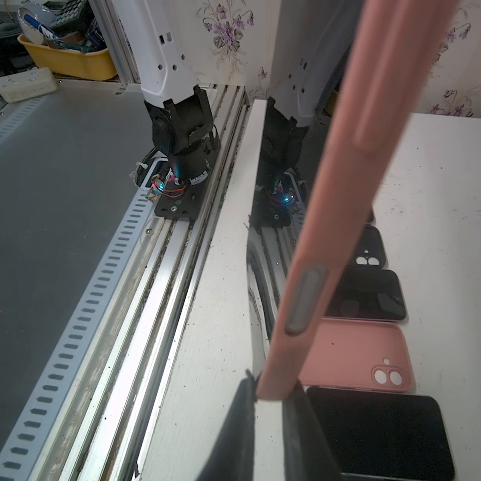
Input: Distance the end effector must still advance to draw even with the pink phone case near column 359, row 353 (cm)? A rough figure will do.
Output: 17 cm along the approach axis.
Input: teleop check: sideways distance from claw to the black phone near column 367, row 298 (cm)? A rough figure will do.
Output: That's 14 cm to the right.
Input: Tell me the sideways offset of the pink phone case near column 359, row 353 relative to the end effector. I need it in cm. A rough figure will do.
Output: It comes to 12 cm to the right.
